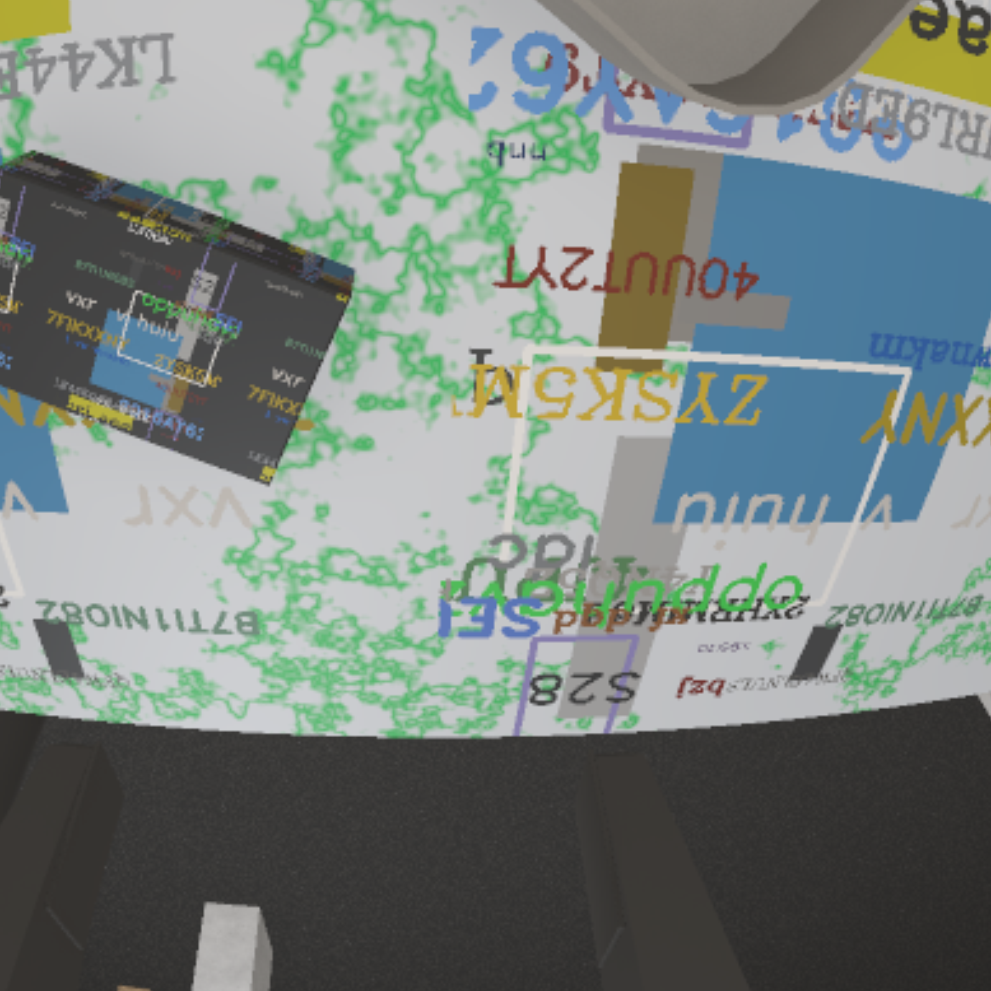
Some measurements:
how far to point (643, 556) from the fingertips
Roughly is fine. 17 centimetres.
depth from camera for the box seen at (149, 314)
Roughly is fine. 18 centimetres.
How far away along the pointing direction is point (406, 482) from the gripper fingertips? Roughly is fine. 13 centimetres.
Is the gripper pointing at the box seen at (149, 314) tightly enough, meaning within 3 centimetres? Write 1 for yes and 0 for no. 0
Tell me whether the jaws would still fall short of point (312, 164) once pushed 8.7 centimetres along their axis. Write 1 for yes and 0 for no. 1
